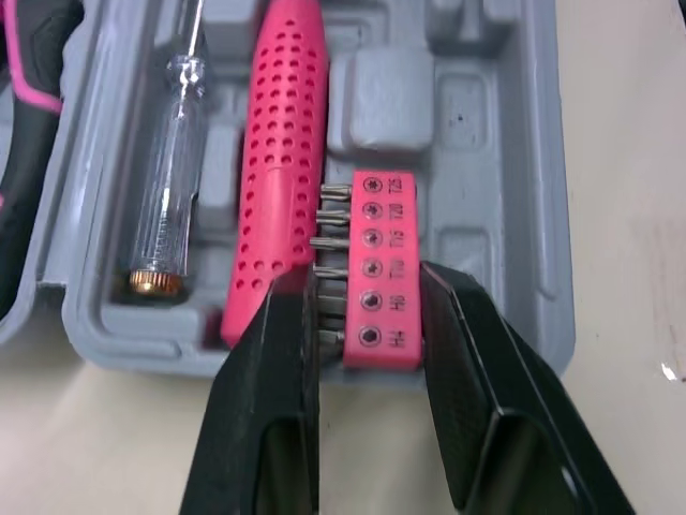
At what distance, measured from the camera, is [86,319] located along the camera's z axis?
0.318 ft

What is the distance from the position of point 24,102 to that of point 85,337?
0.069 m

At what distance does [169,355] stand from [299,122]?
0.067 metres

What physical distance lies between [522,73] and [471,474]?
0.099 m

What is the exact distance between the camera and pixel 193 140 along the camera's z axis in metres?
0.120

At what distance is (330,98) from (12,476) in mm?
137

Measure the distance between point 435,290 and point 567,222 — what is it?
4.0 cm

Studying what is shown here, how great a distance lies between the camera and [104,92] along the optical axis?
11.2cm

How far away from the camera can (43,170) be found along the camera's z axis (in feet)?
0.360

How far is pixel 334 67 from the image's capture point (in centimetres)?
11.8

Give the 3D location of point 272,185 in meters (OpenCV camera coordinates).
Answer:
(-0.018, -0.019, 0.106)

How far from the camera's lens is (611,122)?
12.7cm

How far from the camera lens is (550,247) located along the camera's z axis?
0.317ft

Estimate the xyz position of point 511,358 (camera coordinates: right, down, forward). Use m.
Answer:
(0.026, 0.015, 0.063)

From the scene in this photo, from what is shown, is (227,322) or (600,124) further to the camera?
(600,124)

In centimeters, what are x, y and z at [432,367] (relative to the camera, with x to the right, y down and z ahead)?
(1.9, 2.2, 8.6)

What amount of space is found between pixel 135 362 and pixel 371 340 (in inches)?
2.21

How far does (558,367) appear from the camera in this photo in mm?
91

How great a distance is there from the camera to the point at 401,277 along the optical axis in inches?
3.78
